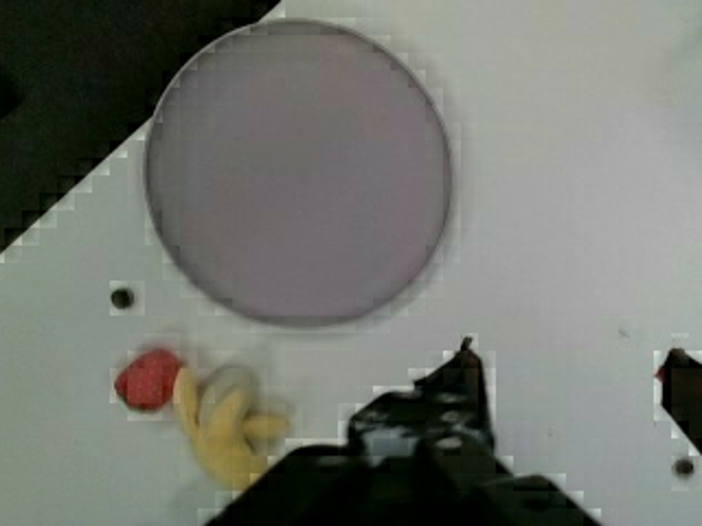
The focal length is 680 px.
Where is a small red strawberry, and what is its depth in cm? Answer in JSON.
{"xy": [143, 380], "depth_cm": 54.5}
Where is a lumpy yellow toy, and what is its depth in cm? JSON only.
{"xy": [227, 421], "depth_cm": 53.4}
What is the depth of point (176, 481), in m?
0.549
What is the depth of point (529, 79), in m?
0.565
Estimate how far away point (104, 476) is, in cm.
54.9
